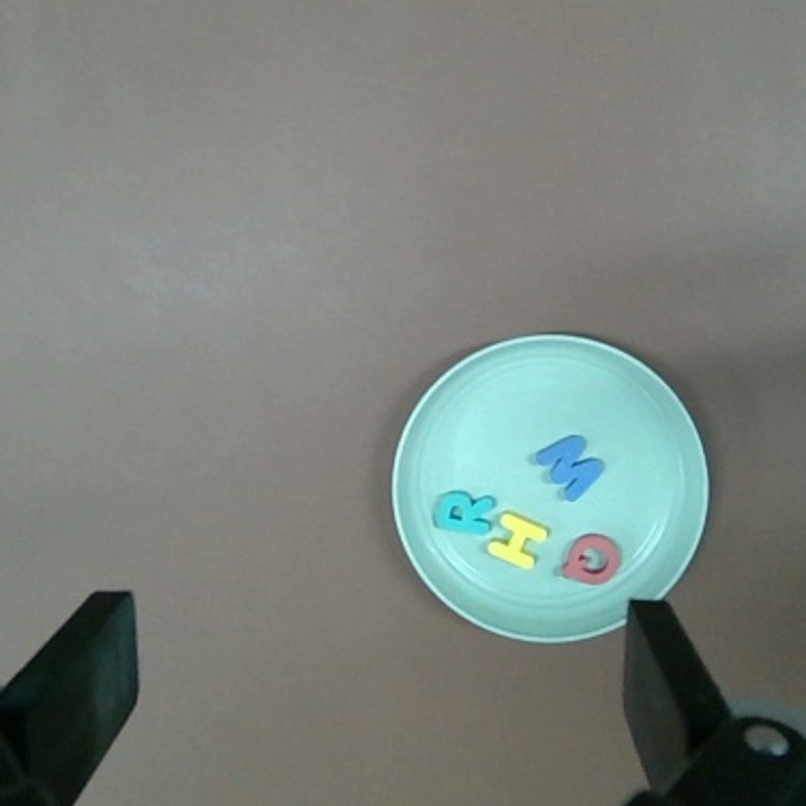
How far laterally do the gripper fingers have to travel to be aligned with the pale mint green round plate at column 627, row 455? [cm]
Right 13.5 centimeters
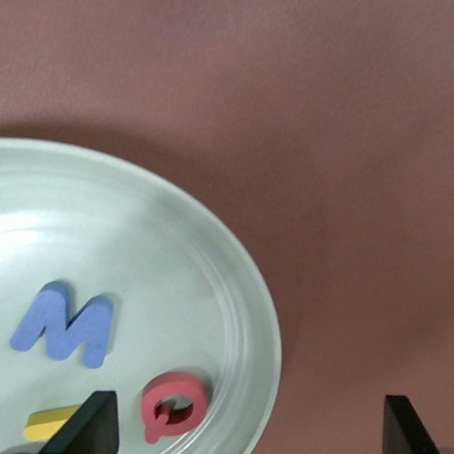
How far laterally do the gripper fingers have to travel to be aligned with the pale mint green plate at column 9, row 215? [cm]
Left 9.8 centimeters
